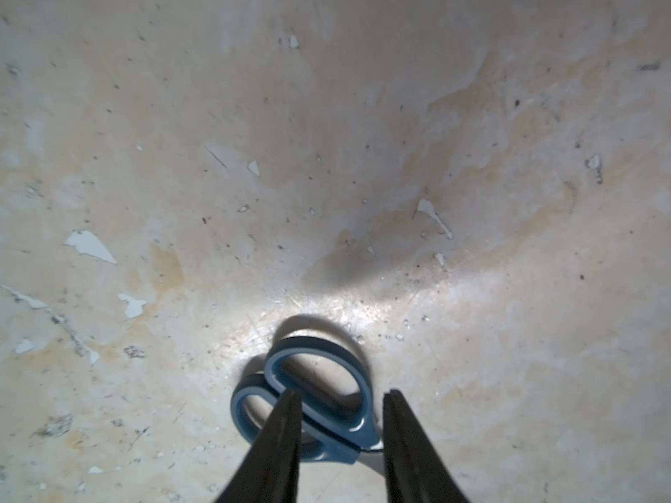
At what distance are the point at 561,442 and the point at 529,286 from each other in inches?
3.55

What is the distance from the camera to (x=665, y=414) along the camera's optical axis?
0.478ft

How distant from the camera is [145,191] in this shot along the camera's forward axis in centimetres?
11.0

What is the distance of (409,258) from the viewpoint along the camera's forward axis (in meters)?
0.12

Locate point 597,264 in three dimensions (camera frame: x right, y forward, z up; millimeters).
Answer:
(111, 121, -5)

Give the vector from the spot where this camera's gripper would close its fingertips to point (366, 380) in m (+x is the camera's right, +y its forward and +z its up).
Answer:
(0.015, 0.032, -0.004)

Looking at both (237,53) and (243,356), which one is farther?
(243,356)

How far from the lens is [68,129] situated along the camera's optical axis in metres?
0.10

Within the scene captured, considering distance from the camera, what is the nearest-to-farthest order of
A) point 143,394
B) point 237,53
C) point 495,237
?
point 237,53 → point 495,237 → point 143,394

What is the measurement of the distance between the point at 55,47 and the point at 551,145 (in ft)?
0.59

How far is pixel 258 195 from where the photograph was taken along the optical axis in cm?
11.1

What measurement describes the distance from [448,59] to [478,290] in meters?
0.09

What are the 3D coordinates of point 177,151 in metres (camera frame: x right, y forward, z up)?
(-0.060, 0.106, 0.036)

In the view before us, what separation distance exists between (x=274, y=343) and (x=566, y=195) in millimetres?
135

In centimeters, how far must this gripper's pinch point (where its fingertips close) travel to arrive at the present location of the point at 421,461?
3.7

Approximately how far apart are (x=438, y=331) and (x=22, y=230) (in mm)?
182

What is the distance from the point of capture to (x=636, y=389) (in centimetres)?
14.1

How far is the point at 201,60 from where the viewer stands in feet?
0.32

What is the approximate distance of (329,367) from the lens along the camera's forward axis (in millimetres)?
135

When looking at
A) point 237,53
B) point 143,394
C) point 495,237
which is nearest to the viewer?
point 237,53

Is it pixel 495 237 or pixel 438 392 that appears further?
pixel 438 392

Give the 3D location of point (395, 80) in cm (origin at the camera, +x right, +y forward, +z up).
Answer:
(2.1, 10.0, 5.7)

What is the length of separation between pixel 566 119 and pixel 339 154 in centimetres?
8.4

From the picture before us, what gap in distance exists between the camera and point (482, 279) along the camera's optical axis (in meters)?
0.12

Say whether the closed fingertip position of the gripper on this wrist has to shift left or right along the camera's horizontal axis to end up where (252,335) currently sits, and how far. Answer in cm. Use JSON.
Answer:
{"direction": "left", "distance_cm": 3.7}

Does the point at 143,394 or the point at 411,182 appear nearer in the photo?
the point at 411,182

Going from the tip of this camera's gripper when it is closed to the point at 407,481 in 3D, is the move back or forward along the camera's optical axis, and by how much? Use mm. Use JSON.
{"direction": "back", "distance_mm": 31}
